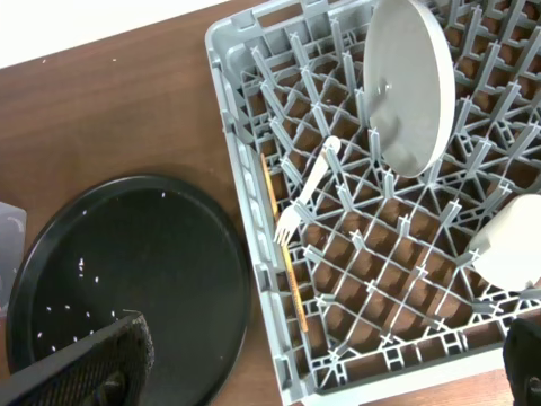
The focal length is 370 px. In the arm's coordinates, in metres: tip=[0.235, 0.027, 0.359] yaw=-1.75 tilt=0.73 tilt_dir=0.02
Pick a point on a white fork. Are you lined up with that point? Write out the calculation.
White fork: at (289, 220)
Going straight down, the gripper lands at: (376, 314)
Gap right in the image ~ -0.102 m
Gap up in the image ~ 0.112 m
Image right, in the arm's axes = (cos(yaw), sin(yaw)) = (cos(-1.75), sin(-1.75)) = (-0.178, -0.984)
Image up, in the arm's axes = (-sin(yaw), cos(yaw)) = (0.984, -0.178)
Move = gap right * image right + gap up * image up = -0.102 * (-0.178, -0.984) + 0.112 * (0.984, -0.178) = (0.128, 0.080) m
Target = tip + move = (0.235, 0.027) + (0.128, 0.080) = (0.363, 0.107) m
Length of the move = sqrt(0.128**2 + 0.080**2) = 0.151 m
Lined up (within 0.02 m)? 0.151 >= 0.02, so no
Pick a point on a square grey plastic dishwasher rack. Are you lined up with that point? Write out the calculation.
Square grey plastic dishwasher rack: at (387, 252)
Going straight down, the gripper lands at: (376, 314)
Gap right in the image ~ 0.016 m
Gap up in the image ~ 0.075 m
Image right, in the arm's axes = (cos(yaw), sin(yaw)) = (cos(-1.75), sin(-1.75)) = (-0.178, -0.984)
Image up, in the arm's axes = (-sin(yaw), cos(yaw)) = (0.984, -0.178)
Move = gap right * image right + gap up * image up = 0.016 * (-0.178, -0.984) + 0.075 * (0.984, -0.178) = (0.071, -0.029) m
Target = tip + move = (0.235, 0.027) + (0.071, -0.029) = (0.306, -0.002) m
Length of the move = sqrt(0.071**2 + (-0.029)**2) = 0.077 m
Lined up (within 0.02 m)? 0.077 >= 0.02, so no
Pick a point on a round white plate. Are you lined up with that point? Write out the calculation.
Round white plate: at (409, 85)
Going straight down, the gripper lands at: (376, 314)
Gap right in the image ~ 0.048 m
Gap up in the image ~ 0.230 m
Image right, in the arm's axes = (cos(yaw), sin(yaw)) = (cos(-1.75), sin(-1.75)) = (-0.178, -0.984)
Image up, in the arm's axes = (-sin(yaw), cos(yaw)) = (0.984, -0.178)
Move = gap right * image right + gap up * image up = 0.048 * (-0.178, -0.984) + 0.230 * (0.984, -0.178) = (0.218, -0.088) m
Target = tip + move = (0.235, 0.027) + (0.218, -0.088) = (0.453, -0.061) m
Length of the move = sqrt(0.218**2 + (-0.088)**2) = 0.235 m
Lined up (within 0.02 m)? 0.235 >= 0.02, so no
